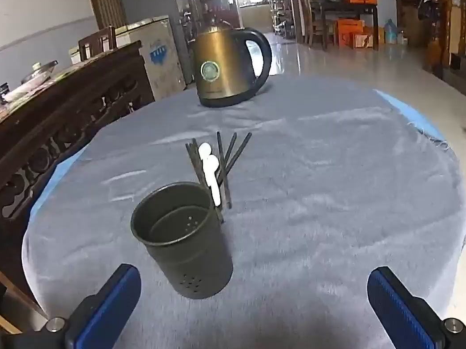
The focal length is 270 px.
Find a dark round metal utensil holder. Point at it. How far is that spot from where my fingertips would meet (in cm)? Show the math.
Where the fingertips would meet: pixel (254, 262), depth ~ 12.9 cm
Dark round metal utensil holder: pixel (197, 245), depth ~ 21.9 cm
Ahead = object depth - fingertip depth = 21.9 - 12.9 = 9.0 cm
Right of the fingertips ~ -4.7 cm
Down from the fingertips ~ 1.2 cm
Total distance = sqrt(ahead**2 + right**2 + down**2) = sqrt(9.0**2 + (-4.7)**2 + 1.2**2) = 10.2 cm
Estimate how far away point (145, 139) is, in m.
0.59
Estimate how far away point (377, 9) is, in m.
3.52
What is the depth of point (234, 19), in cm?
389.3
